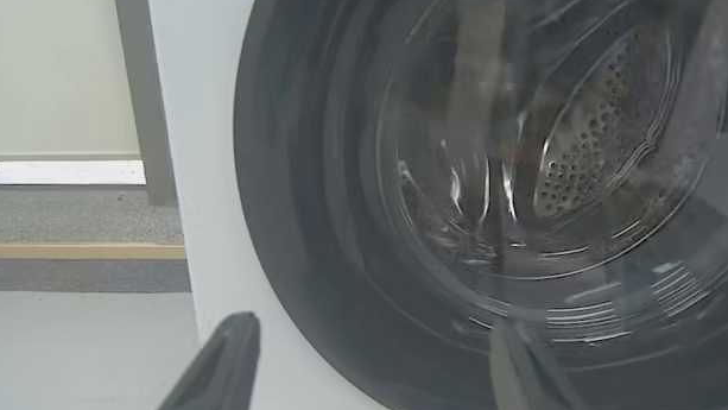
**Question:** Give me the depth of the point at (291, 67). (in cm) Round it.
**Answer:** 39 cm

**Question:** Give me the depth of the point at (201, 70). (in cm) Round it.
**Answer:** 42 cm

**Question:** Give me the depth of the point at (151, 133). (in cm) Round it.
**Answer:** 132 cm

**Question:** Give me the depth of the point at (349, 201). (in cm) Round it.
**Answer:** 44 cm

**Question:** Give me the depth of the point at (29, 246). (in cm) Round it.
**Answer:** 127 cm

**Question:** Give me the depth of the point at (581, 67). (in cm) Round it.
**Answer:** 43 cm

